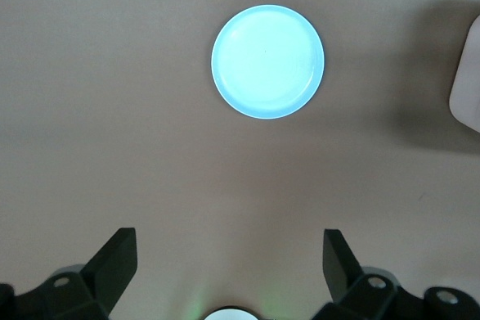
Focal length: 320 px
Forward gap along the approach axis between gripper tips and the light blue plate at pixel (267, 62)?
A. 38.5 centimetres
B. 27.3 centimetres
A

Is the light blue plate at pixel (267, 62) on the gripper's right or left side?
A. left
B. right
B

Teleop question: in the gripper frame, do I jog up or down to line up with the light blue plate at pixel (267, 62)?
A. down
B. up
B

